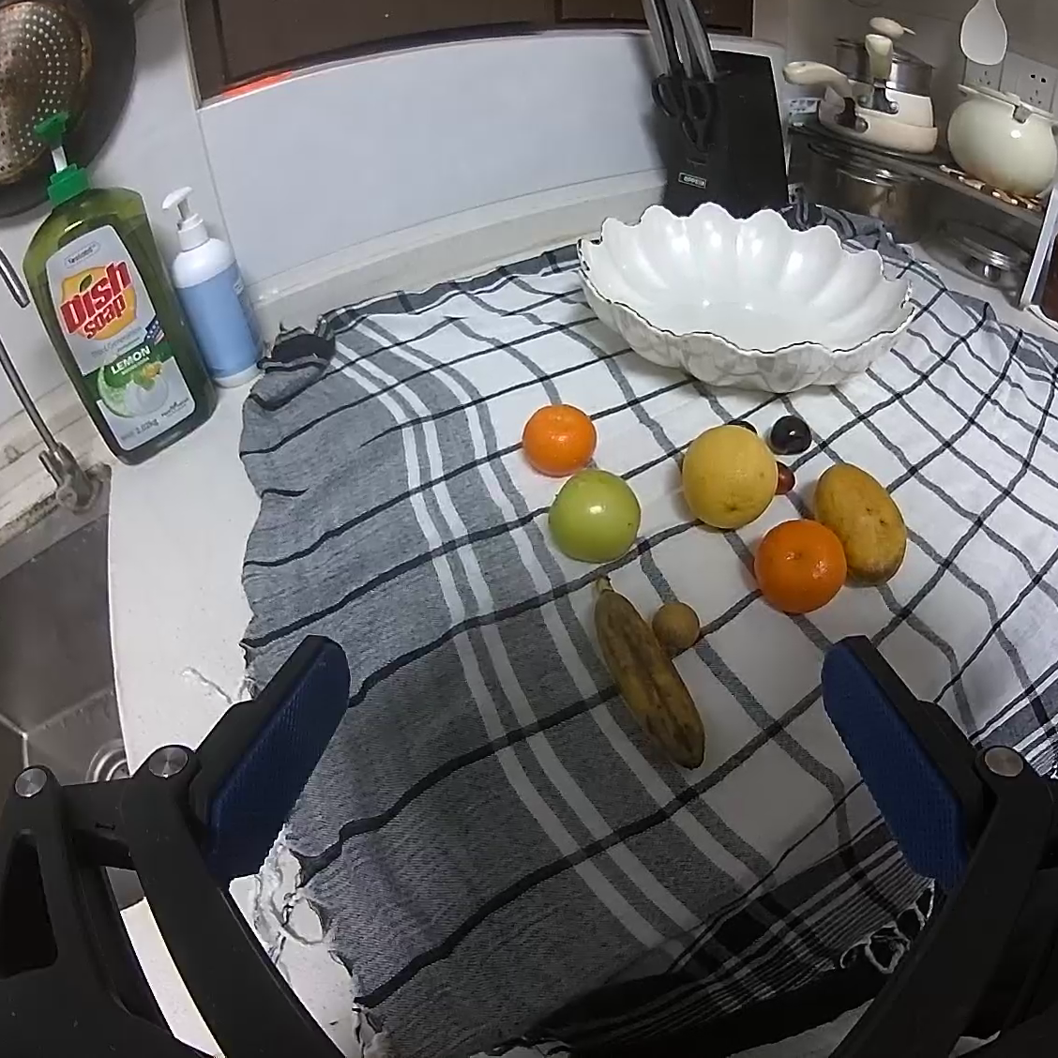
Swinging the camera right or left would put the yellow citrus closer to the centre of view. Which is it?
right
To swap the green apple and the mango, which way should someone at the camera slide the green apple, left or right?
right
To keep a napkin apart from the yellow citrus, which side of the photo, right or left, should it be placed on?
left
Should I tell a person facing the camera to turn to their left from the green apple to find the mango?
yes
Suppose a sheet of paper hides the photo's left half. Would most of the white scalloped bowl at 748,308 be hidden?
no
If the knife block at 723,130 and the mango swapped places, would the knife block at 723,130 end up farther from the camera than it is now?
no
